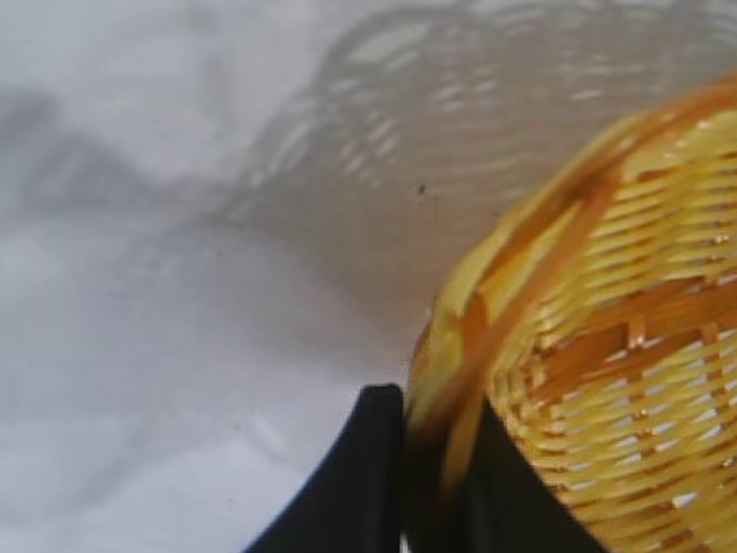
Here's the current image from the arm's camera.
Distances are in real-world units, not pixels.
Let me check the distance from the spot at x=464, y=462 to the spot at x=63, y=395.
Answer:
10.9 cm.
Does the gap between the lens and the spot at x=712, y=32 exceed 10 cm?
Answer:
Yes.
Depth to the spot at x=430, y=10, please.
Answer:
17.9 cm.
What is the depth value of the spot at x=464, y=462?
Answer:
9.6 cm.
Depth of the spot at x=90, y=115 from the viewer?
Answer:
16.1 cm.
